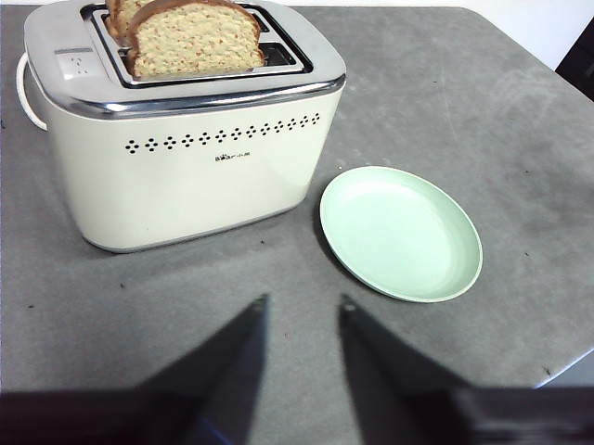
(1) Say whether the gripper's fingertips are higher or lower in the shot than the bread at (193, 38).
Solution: The gripper's fingertips are lower in the shot.
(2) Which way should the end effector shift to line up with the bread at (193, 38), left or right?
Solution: Left!
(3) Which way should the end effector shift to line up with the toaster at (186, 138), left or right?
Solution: Left!
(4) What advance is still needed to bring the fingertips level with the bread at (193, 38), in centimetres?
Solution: 23.5 centimetres or so.
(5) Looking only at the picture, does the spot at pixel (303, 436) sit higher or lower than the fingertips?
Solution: In the picture, the spot at pixel (303, 436) appears lower than the fingertips.
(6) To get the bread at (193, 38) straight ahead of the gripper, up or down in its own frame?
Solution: It's up.
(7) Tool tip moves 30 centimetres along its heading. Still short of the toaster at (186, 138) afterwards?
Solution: No.
